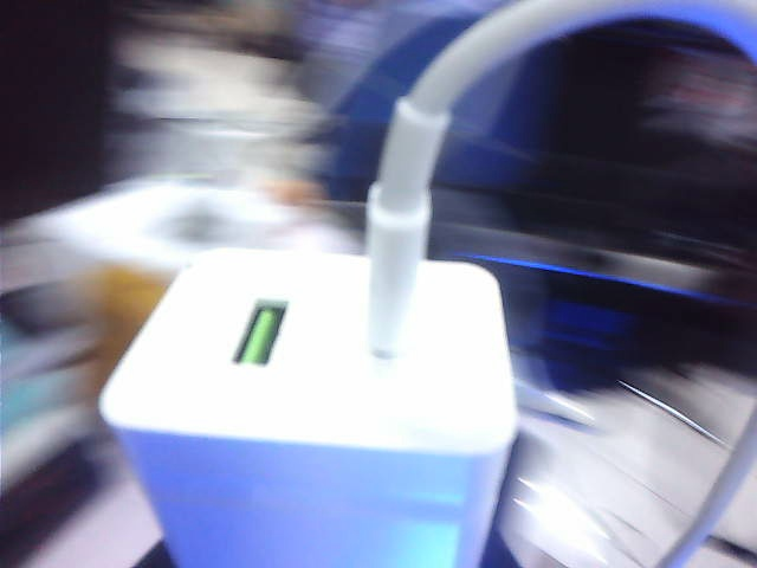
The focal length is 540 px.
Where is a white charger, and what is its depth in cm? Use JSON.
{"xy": [321, 414], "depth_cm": 5.5}
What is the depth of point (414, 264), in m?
0.06
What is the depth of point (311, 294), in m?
0.07
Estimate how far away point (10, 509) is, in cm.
34.5
